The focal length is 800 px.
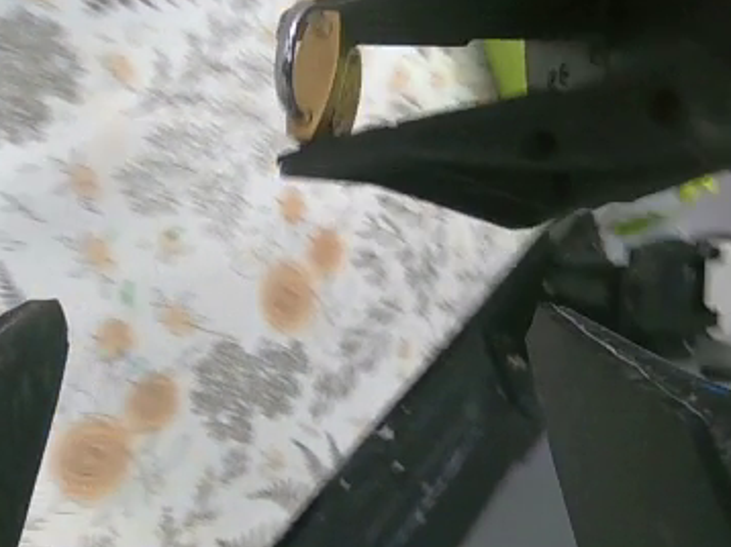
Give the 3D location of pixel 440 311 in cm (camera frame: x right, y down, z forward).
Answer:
(5.2, 2.6, 57.7)

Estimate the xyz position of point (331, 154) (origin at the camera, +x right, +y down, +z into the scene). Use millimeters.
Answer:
(-9, -33, 220)

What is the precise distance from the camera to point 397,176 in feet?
0.744

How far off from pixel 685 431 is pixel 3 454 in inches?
3.73

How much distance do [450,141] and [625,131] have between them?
4.5 cm

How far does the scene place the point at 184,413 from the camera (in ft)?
1.361

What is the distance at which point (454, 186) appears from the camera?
231 millimetres

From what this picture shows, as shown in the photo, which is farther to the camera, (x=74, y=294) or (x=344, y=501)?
(x=344, y=501)

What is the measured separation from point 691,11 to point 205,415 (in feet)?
1.057

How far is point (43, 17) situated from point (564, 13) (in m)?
0.251

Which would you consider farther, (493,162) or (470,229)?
(470,229)

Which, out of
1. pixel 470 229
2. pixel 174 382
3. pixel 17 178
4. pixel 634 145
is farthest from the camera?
pixel 470 229

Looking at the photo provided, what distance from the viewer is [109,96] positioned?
38.4 cm

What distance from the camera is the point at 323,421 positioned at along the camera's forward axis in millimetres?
489

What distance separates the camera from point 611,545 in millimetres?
117

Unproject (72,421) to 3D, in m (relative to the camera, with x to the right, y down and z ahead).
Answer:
(-0.136, 0.069, 0.368)

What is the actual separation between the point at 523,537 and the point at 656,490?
0.587 meters

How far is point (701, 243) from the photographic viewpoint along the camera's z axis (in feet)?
1.944

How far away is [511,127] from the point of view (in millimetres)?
194

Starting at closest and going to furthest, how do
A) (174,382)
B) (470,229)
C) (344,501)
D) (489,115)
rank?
(489,115) < (174,382) < (344,501) < (470,229)

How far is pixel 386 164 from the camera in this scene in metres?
0.218

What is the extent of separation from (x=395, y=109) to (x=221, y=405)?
238 millimetres

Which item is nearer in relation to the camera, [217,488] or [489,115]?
[489,115]
